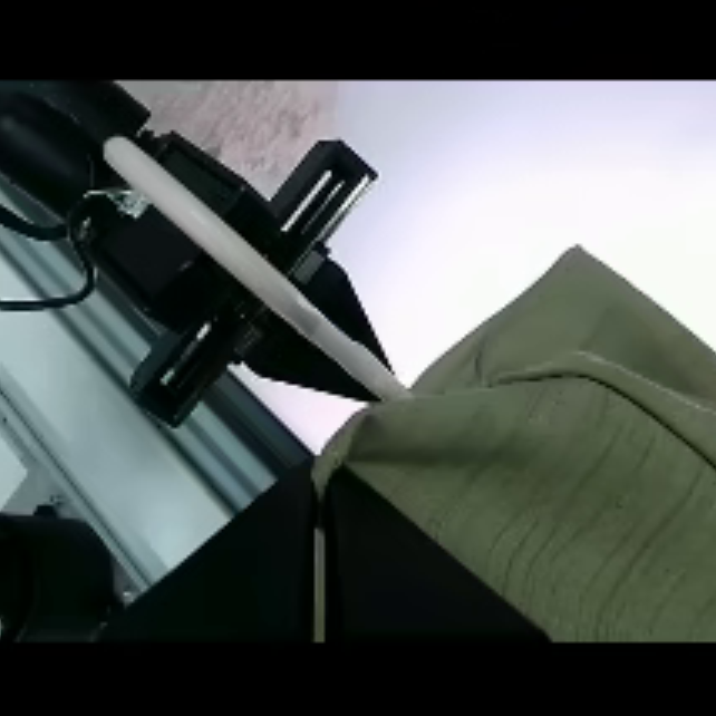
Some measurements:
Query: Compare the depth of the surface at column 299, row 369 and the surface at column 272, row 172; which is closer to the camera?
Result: surface at column 299, row 369
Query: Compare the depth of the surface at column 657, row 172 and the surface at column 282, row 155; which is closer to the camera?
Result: surface at column 657, row 172
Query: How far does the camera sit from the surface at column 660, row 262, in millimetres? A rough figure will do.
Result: 456
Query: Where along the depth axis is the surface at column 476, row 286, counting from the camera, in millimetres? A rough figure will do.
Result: 500
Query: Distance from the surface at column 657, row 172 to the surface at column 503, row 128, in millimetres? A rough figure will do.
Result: 103
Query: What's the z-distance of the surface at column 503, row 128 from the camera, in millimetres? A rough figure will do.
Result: 519
